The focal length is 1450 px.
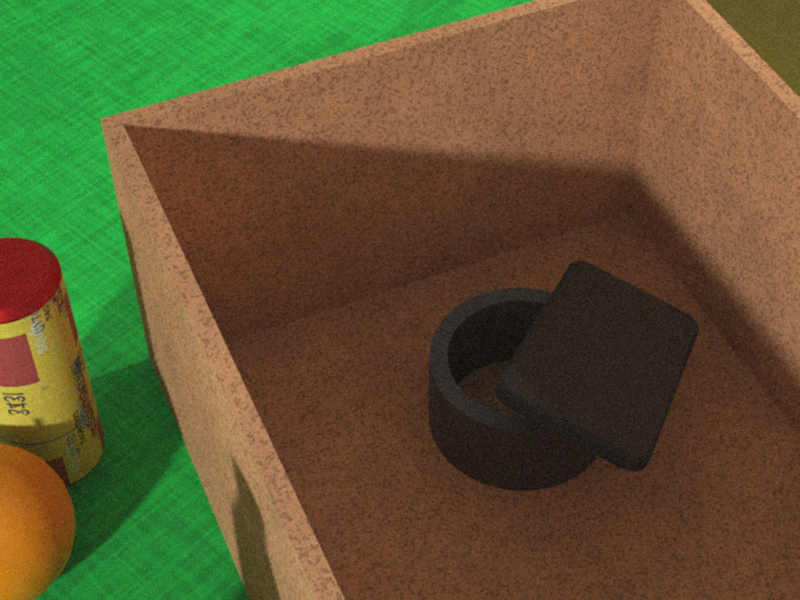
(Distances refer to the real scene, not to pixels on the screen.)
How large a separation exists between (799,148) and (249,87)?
25.6cm

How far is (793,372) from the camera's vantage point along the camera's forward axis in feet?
2.408

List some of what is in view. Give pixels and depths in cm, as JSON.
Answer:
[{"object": "can", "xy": [44, 365], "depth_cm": 66.2}]

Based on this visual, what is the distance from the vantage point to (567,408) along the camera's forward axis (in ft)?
2.107

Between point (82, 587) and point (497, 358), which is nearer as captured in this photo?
point (82, 587)

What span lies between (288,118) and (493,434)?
0.594 feet

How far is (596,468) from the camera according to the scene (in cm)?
73.4

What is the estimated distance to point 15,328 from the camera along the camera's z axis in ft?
2.091

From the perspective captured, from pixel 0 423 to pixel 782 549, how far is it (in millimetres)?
380

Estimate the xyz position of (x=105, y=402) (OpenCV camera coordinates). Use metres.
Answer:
(-0.156, 0.054, 0.768)

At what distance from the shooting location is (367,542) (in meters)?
0.705

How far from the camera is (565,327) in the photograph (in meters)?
0.701

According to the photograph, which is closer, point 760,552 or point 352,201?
point 760,552

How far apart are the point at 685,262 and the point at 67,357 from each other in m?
0.344

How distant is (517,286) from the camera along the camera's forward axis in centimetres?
81.9

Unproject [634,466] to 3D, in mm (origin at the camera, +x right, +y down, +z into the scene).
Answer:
(102, 72, 631)

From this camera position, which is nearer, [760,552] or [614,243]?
[760,552]

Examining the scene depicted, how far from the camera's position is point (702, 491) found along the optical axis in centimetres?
72.4
